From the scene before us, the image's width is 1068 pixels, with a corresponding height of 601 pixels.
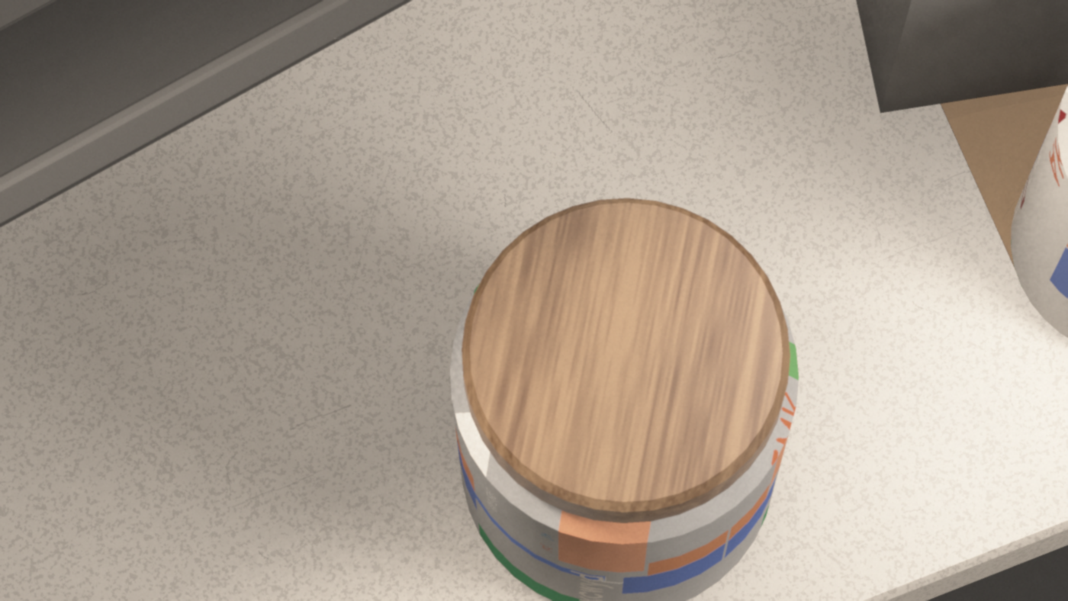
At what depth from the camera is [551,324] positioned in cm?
70.8

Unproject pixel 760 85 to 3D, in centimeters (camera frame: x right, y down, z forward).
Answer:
(6.5, -6.1, 84.4)

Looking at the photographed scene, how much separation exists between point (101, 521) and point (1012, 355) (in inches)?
10.03

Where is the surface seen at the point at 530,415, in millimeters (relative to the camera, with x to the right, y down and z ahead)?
(-1, 27, 701)

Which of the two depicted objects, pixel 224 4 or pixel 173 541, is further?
pixel 173 541

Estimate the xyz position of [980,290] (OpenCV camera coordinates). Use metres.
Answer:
(0.125, -0.003, 0.824)

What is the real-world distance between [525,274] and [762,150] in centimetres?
14.7

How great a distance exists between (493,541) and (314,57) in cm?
15.9

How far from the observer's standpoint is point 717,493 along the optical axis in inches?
27.79

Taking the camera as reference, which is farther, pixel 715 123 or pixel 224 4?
pixel 715 123

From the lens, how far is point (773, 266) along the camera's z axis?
82.7 cm

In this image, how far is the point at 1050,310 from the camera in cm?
80.6

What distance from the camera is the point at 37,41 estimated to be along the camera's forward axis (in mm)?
781

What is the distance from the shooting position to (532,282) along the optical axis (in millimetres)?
711

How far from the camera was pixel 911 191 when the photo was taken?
833 millimetres

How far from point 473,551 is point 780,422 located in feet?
0.40

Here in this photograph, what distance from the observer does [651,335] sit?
2.318 ft

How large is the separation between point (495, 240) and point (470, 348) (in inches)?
5.01

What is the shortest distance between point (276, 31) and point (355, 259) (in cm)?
18.9

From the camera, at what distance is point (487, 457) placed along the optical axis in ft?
2.35

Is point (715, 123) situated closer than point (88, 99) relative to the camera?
No
